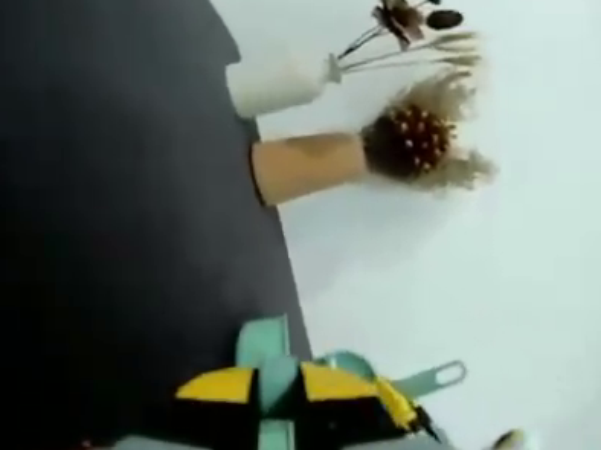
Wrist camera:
Point column 260, row 135 sits 52.8 cm from the camera.
Straight-line distance, point column 377, row 240 to point column 391, row 330: 18.1 cm.
Point column 490, row 343 and point column 69, row 229 sit about 73.5 cm from each other.
distance from point column 17, row 174 to point column 260, row 135 is roughly 49.1 cm
In camera coordinates, point column 98, row 221 has a depth of 9.2 cm.
Between point column 490, row 343 and point column 69, row 229, the one more in the foreground is point column 69, row 229.
